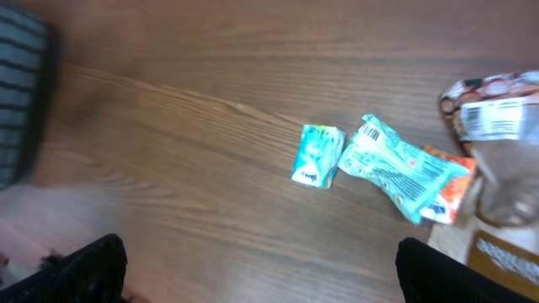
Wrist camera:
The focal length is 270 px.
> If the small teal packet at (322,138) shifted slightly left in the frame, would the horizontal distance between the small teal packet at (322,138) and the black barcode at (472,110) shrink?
no
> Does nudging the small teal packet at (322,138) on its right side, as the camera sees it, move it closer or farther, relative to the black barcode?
farther
